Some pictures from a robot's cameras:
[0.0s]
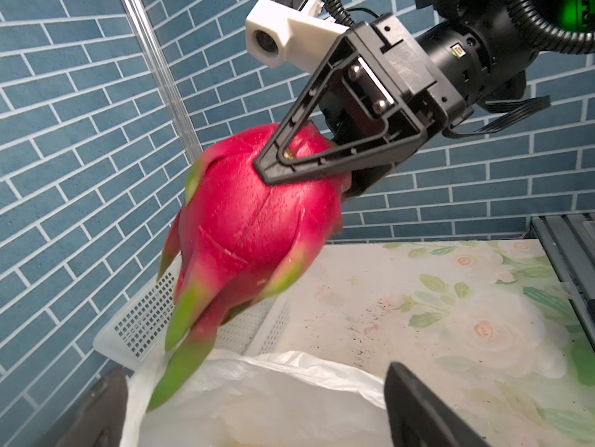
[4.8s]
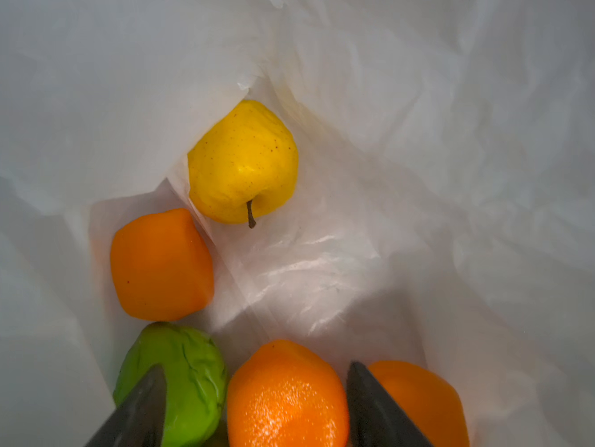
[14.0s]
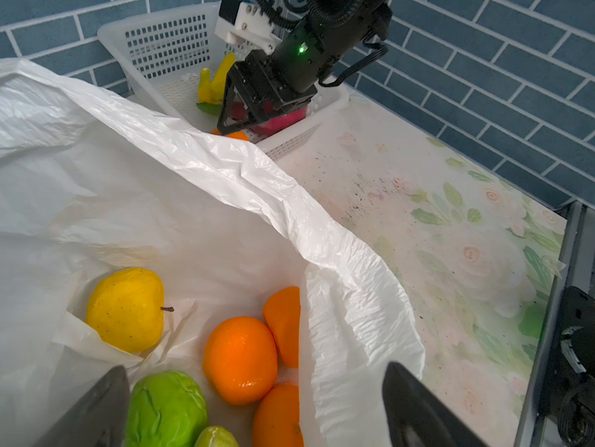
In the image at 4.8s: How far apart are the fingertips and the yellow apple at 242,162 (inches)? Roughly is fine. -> Estimated at 4 in.
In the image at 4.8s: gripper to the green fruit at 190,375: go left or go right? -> Left, I think.
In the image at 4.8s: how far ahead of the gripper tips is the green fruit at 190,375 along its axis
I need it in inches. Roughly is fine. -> 2 in ahead.
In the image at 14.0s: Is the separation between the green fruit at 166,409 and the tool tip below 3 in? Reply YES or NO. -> NO
